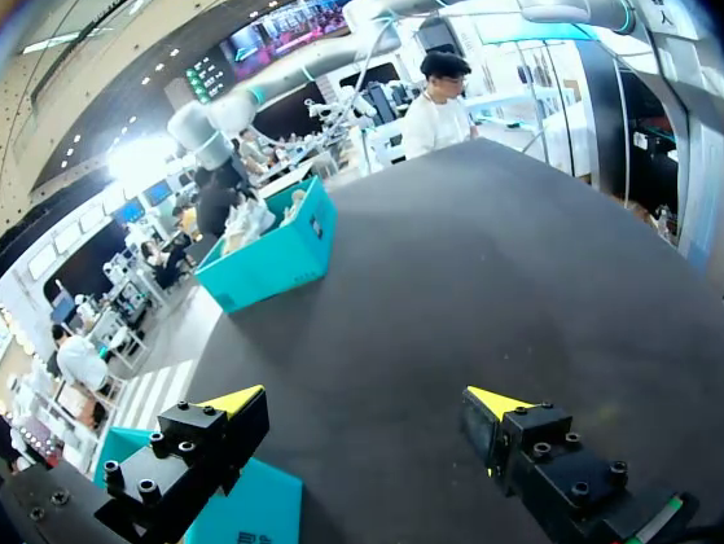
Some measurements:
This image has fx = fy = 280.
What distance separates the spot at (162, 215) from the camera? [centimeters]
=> Depth: 472.1 cm.
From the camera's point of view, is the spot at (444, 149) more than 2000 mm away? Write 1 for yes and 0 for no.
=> 0
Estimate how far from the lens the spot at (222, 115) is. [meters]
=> Maybe 0.506 m.
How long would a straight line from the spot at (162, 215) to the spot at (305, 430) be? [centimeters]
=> 631.0 cm or so.
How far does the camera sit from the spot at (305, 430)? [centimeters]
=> Roughly 30.2 cm.
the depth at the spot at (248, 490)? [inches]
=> 6.8 in or so.
